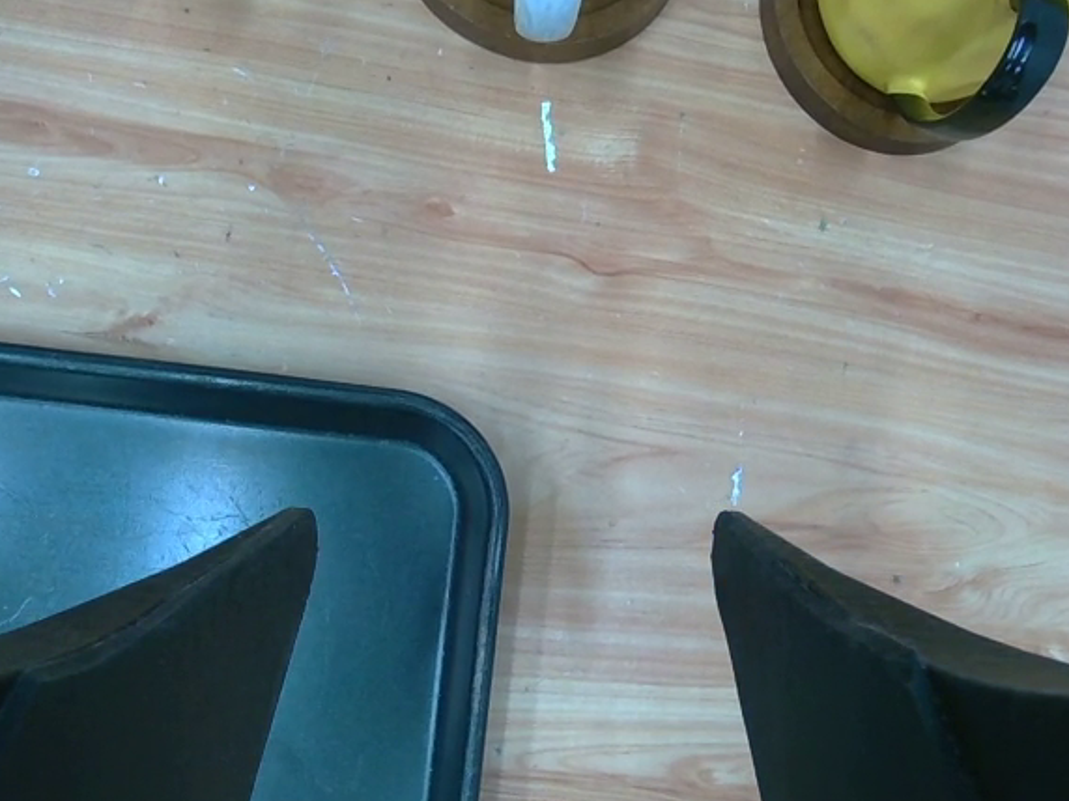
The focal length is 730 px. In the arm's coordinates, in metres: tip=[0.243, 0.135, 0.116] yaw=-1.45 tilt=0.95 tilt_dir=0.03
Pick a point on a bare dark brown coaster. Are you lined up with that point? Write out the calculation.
Bare dark brown coaster: at (615, 19)
Going straight down, the gripper lands at: (489, 518)
Gap right in the picture ≈ 0.042 m
Gap up in the picture ≈ 0.173 m
Picture right, in the arm's axes = (cos(yaw), sin(yaw)) = (cos(-1.45), sin(-1.45)) = (0.121, -0.993)
Picture up, in the arm's axes = (-sin(yaw), cos(yaw)) = (0.993, 0.121)
Move = gap right * picture right + gap up * picture up = 0.042 * (0.121, -0.993) + 0.173 * (0.993, 0.121) = (0.177, -0.021) m
Goal = tip + move = (0.243, 0.135) + (0.177, -0.021) = (0.420, 0.114) m
Length of the move = sqrt(0.177^2 + (-0.021)^2) = 0.178 m
Lined up (within 0.02 m)? 0.178 >= 0.02, so no
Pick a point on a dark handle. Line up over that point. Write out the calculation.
Dark handle: at (1030, 56)
Going straight down, the gripper lands at: (489, 518)
Gap right in the picture ≈ 0.138 m
Gap up in the picture ≈ 0.123 m
Picture right, in the arm's axes = (cos(yaw), sin(yaw)) = (cos(-1.45), sin(-1.45)) = (0.121, -0.993)
Picture up, in the arm's axes = (-sin(yaw), cos(yaw)) = (0.993, 0.121)
Move = gap right * picture right + gap up * picture up = 0.138 * (0.121, -0.993) + 0.123 * (0.993, 0.121) = (0.139, -0.122) m
Goal = tip + move = (0.243, 0.135) + (0.139, -0.122) = (0.382, 0.013) m
Length of the move = sqrt(0.139^2 + (-0.122)^2) = 0.185 m
Lined up already (within 0.02 m)? 0.185 >= 0.02, so no
